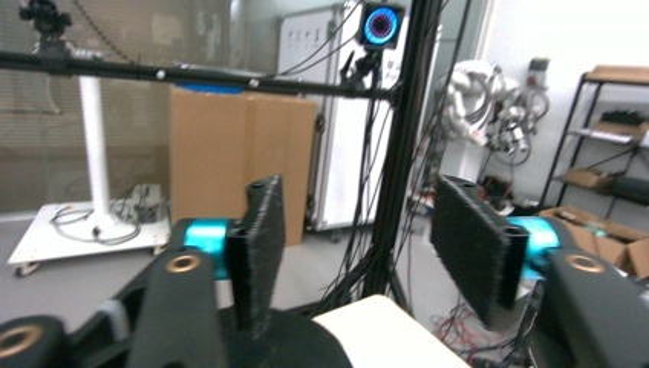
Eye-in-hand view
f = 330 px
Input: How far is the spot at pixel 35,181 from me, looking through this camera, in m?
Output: around 2.031 metres
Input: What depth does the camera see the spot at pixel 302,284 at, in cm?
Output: around 176.0 centimetres
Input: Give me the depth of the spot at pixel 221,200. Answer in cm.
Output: around 177.8 centimetres
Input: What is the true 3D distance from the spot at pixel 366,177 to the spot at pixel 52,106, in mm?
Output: around 1890 millimetres
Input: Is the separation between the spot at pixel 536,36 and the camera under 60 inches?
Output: no
